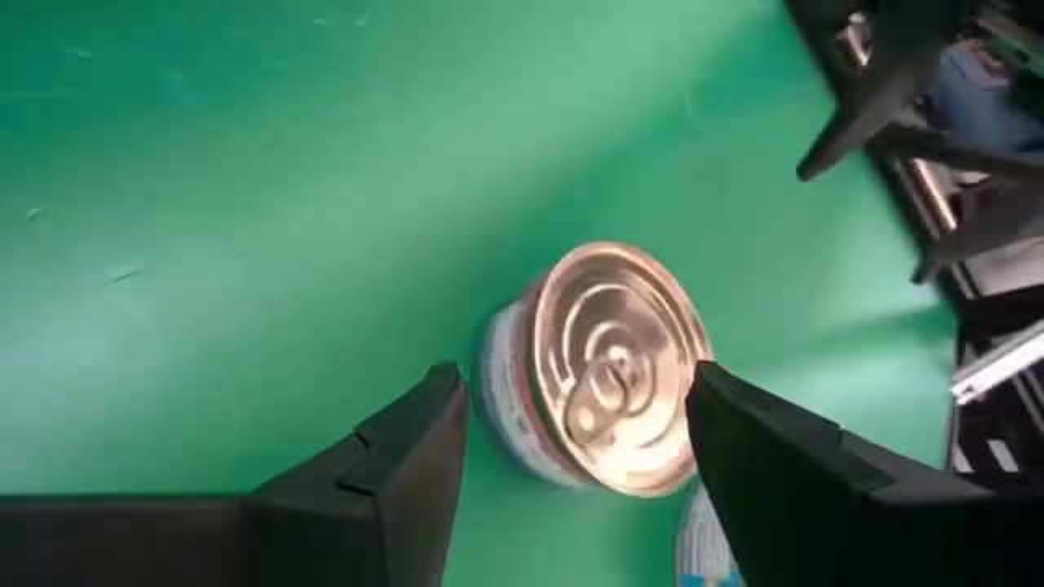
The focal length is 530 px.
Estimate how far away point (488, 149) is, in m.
0.23
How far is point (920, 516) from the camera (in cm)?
4.9
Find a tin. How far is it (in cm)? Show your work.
Position in the image: (596, 344)
Edges: (576, 486), (614, 243)
Size in pixels = √((614 − 576)² + (486 − 243)²) = 246 px
Real size ≈ 8.4 cm
Distance from the camera = focal length × real size ÷ size in pixels = 530 × 8.4 ÷ 246 = 18.1 cm
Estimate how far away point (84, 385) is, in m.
0.13
